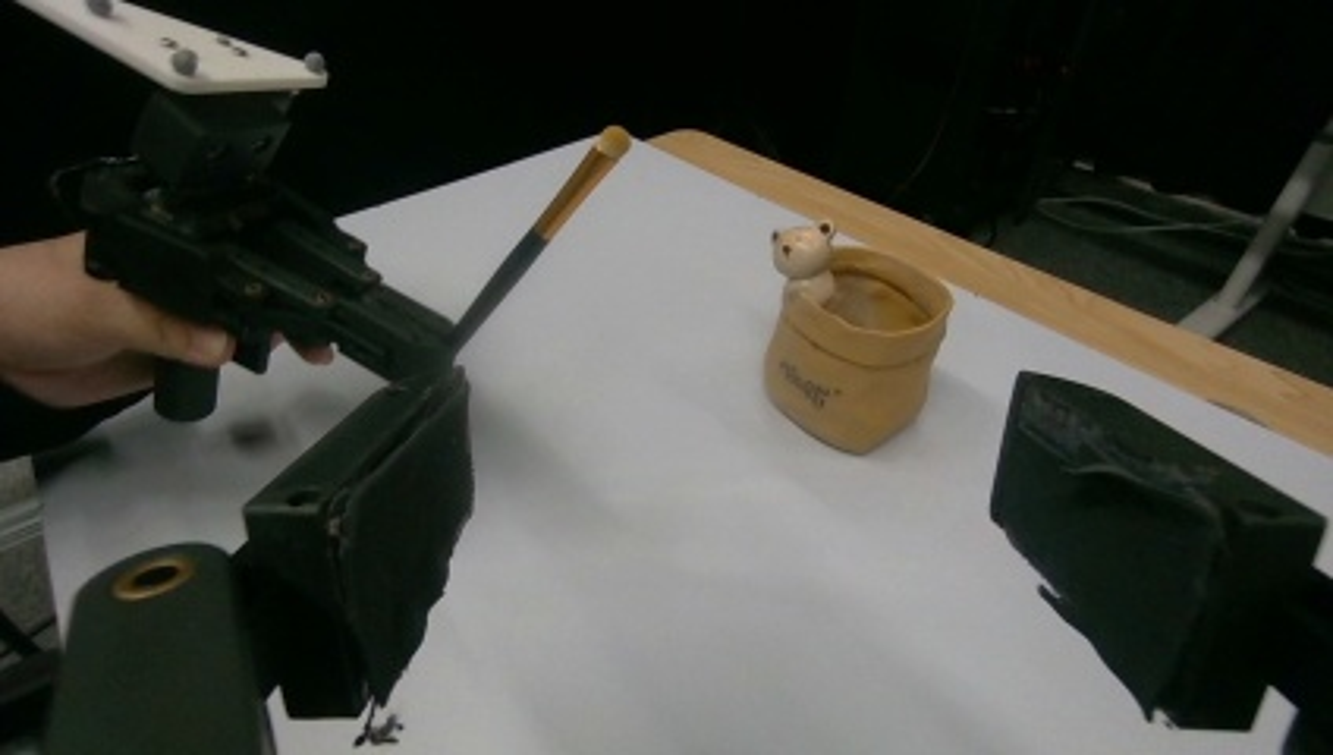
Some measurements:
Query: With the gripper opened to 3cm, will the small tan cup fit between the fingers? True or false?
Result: false
